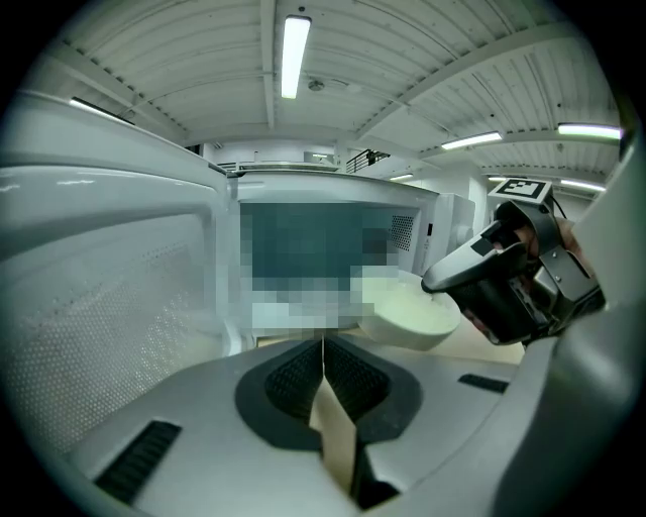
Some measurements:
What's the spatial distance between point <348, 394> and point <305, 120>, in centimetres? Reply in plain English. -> The 3D distance between point <348, 394> and point <305, 120> comes to 387cm.
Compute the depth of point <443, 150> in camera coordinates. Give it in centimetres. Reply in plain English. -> Seen from the camera, point <443, 150> lies at a depth of 281cm.
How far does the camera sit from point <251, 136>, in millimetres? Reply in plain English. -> Point <251, 136> has a depth from the camera of 2604mm.
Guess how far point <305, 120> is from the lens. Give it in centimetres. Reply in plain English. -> The distance between the lens and point <305, 120> is 252cm.
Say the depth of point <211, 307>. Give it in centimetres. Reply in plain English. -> The depth of point <211, 307> is 13cm.
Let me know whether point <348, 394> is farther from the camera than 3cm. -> yes
